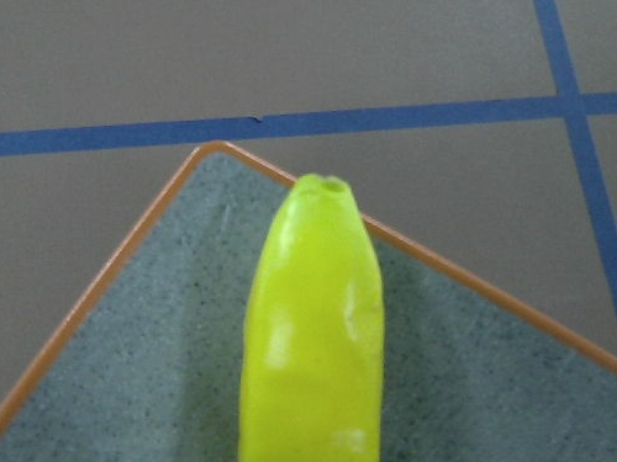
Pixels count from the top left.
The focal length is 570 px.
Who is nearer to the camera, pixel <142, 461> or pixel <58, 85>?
That would be pixel <142, 461>.
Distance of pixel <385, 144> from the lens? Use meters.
Somewhere near 0.236m.
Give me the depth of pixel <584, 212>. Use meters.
Around 0.236m.
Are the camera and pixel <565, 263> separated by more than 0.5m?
no
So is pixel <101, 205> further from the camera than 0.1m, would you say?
yes
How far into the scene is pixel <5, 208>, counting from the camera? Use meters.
Roughly 0.215m from the viewpoint.
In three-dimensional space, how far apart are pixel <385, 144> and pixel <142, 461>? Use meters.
~0.149m
